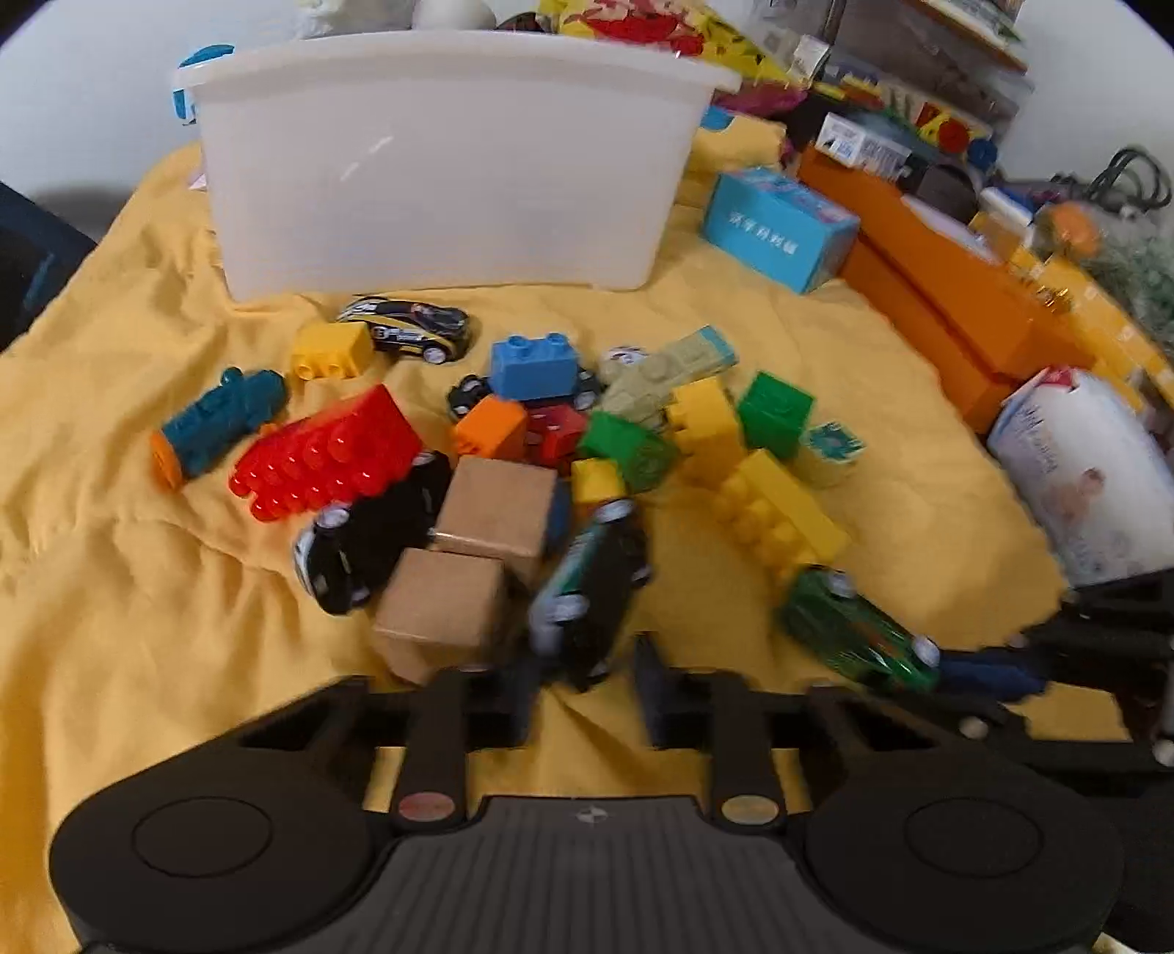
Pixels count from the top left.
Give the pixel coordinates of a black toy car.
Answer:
(588, 588)
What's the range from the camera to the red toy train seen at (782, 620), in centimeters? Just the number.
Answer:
Not in frame
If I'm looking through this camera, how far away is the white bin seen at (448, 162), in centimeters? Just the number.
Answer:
20.7
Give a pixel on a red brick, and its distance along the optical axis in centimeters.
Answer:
(323, 456), 13.9 cm
